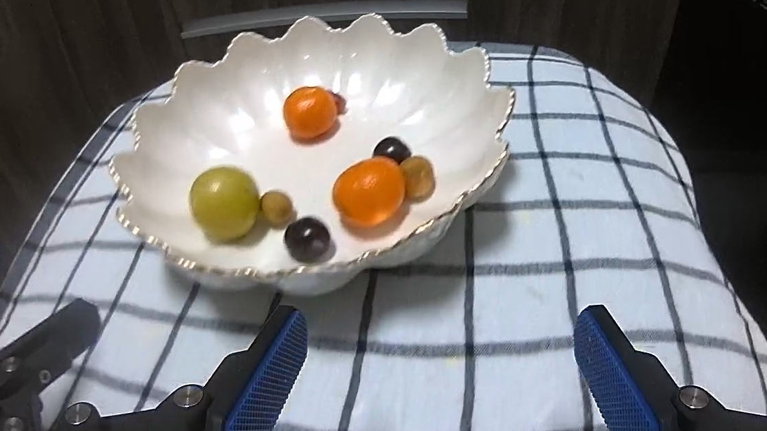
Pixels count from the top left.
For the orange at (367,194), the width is 1.8 inches.
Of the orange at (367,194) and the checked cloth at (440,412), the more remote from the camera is the orange.
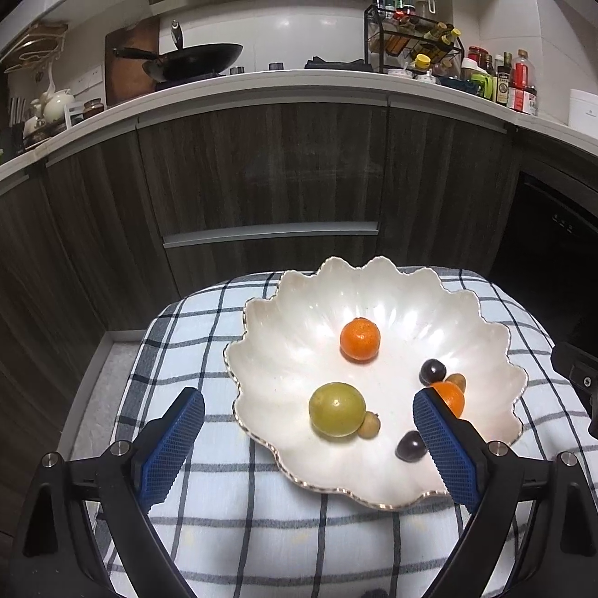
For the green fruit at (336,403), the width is 1.9 inches.
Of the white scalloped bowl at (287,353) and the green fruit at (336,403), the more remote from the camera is the white scalloped bowl.
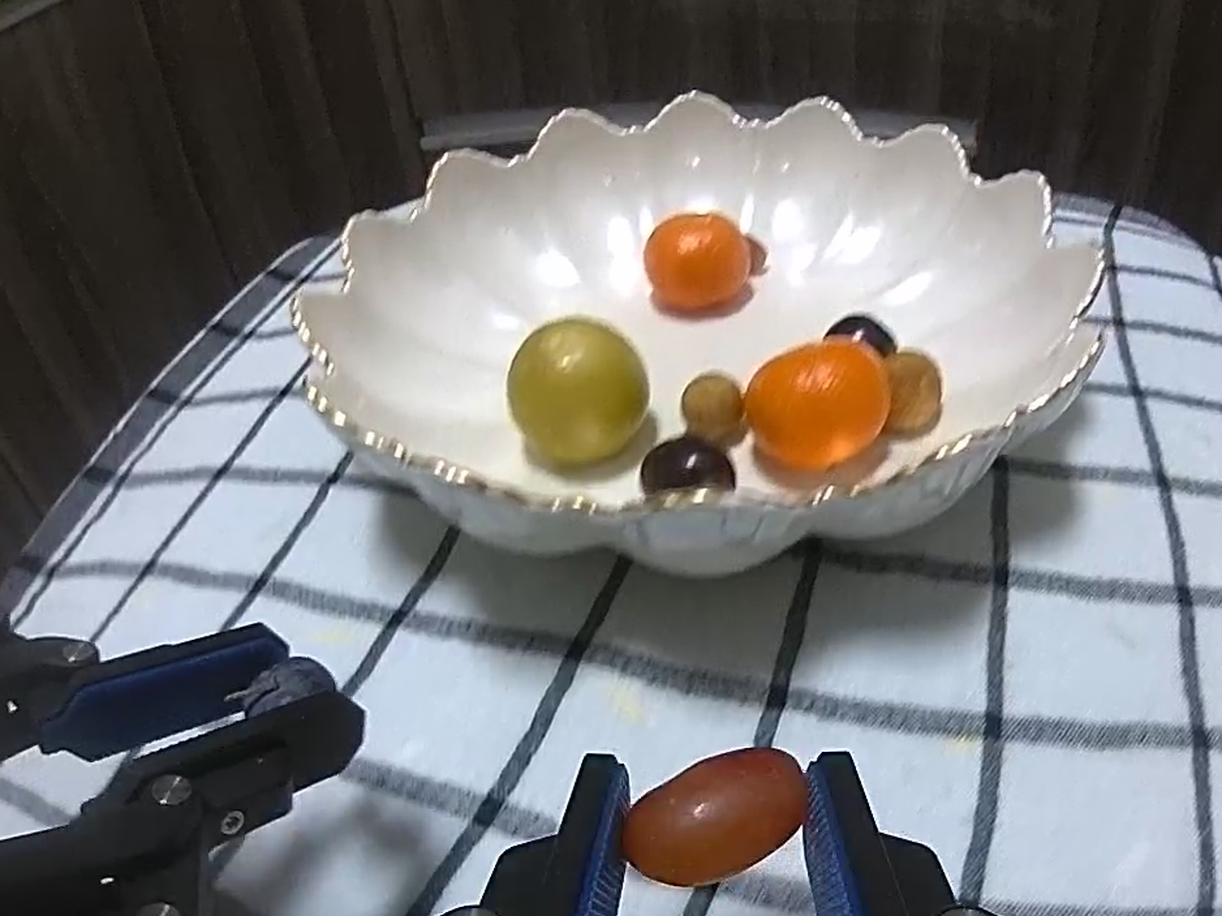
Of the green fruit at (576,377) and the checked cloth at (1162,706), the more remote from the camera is the green fruit.
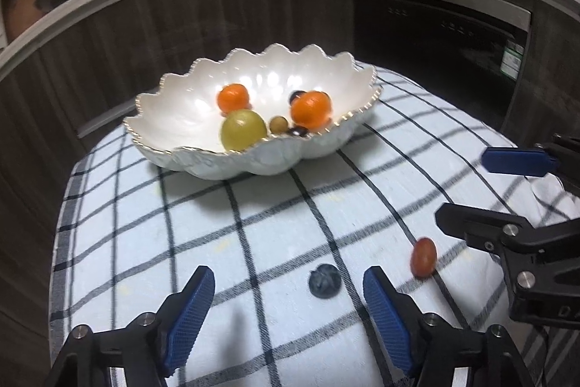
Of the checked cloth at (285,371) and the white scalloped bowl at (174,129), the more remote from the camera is the white scalloped bowl.
